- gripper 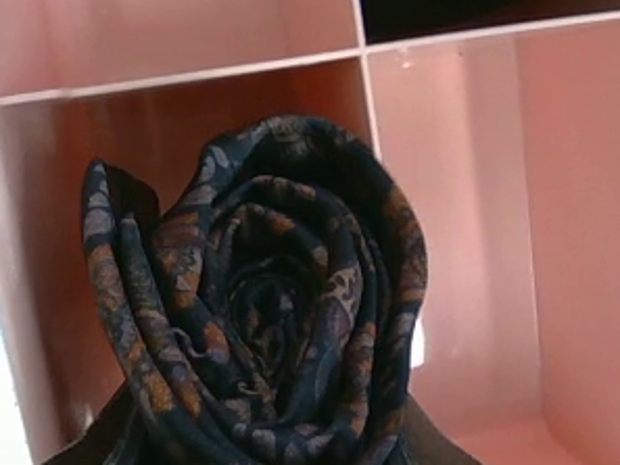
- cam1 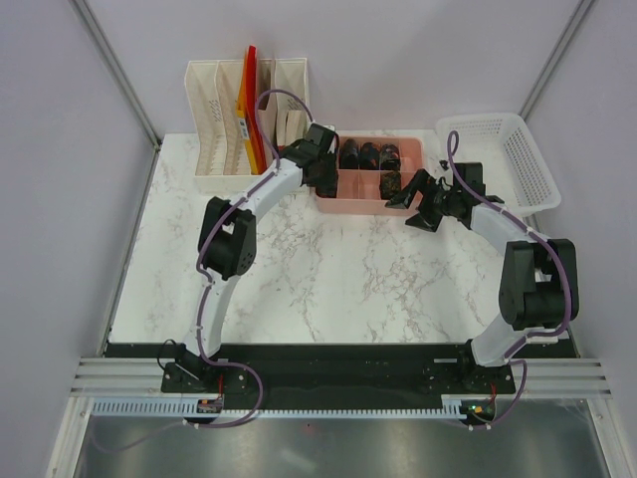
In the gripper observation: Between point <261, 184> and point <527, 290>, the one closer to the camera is point <261, 184>.
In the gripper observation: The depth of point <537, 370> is 22.3 cm.
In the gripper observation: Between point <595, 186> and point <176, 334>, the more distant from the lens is point <595, 186>.
